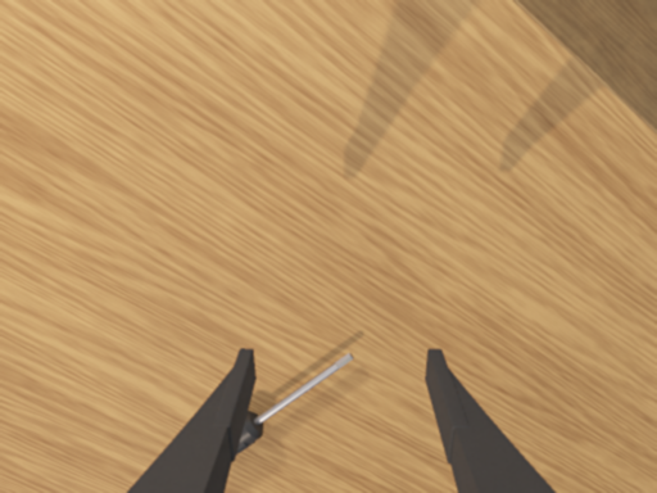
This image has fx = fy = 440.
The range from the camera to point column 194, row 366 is 25.4 cm.
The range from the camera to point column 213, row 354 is 25.1 cm.
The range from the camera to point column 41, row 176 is 21.1 cm.
